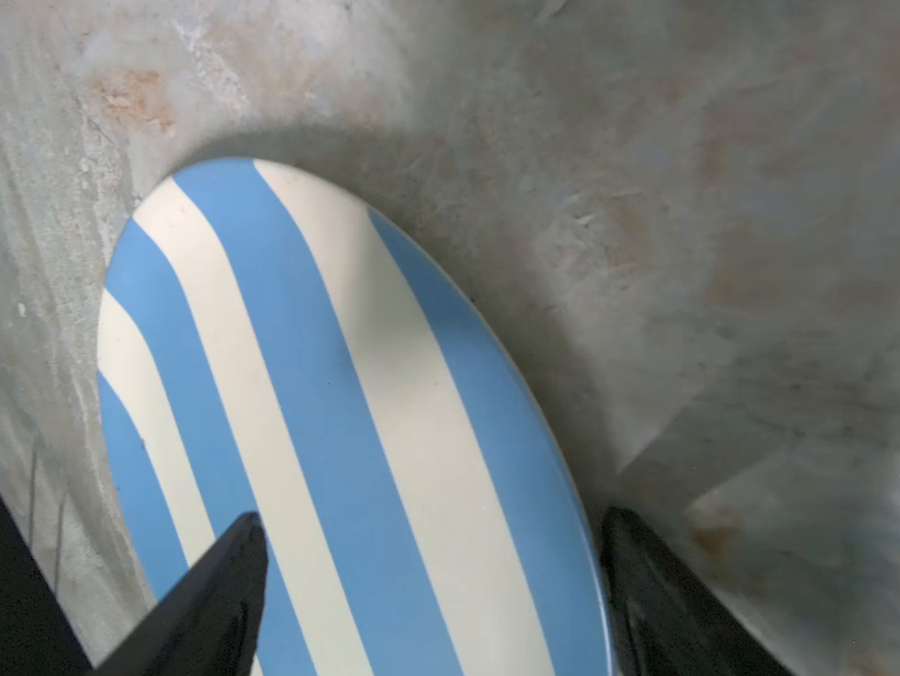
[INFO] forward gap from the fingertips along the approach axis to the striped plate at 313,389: 4.0cm
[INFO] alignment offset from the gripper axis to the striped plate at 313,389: 3.2cm left, then 0.2cm up
